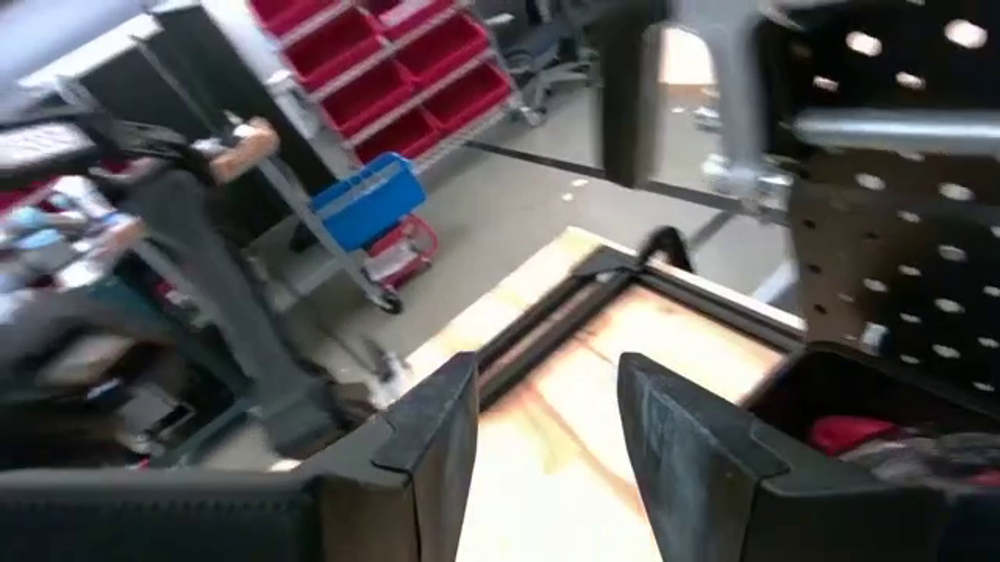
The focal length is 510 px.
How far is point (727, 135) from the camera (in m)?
0.173
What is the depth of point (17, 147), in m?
0.325
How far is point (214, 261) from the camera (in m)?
0.466
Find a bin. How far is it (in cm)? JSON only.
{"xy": [875, 422], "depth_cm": 22.7}
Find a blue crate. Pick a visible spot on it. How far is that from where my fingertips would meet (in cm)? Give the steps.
Where the fingertips would meet: at (551, 369), depth ≈ 10.9 cm
Blue crate: at (367, 197), depth ≈ 245.1 cm
Forward = object depth − fingertip depth = 245.1 − 10.9 = 234.2 cm
Right of the fingertips ≈ -66.5 cm
Down from the fingertips ≈ -43.5 cm
Distance = √(forward² + right² + down²) = √(234.2² + (-66.5)² + (-43.5)²) = 247.3 cm
